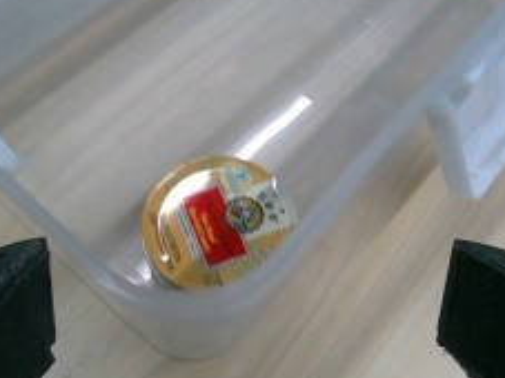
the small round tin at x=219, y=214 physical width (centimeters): 6.9
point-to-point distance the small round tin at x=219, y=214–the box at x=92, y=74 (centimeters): 13.3
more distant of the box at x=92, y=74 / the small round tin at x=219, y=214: box
